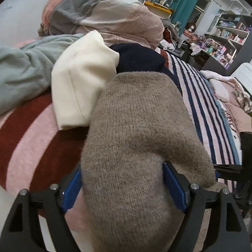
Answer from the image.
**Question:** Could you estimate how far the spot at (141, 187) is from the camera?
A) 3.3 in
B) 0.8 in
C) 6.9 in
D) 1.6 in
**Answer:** A)

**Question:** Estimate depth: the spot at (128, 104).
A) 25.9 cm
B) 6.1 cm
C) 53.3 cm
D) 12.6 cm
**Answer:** D)

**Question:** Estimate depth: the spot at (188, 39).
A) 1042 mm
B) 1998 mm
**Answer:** B)

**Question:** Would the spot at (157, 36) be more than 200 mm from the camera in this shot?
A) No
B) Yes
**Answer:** B)

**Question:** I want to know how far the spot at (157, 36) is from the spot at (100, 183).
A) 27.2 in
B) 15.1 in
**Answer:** A)

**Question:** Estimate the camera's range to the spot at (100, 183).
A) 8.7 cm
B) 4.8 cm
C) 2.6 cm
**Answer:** A)

